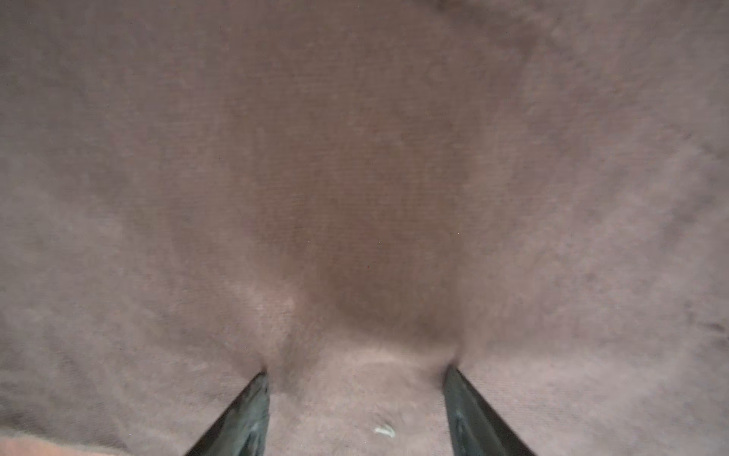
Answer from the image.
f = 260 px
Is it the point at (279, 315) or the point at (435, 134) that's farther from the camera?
point at (279, 315)
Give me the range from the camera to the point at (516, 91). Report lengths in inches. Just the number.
2.4
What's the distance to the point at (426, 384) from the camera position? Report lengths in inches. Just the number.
3.8
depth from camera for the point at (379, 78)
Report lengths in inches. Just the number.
2.4
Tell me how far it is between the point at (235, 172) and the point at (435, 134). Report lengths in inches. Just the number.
2.2
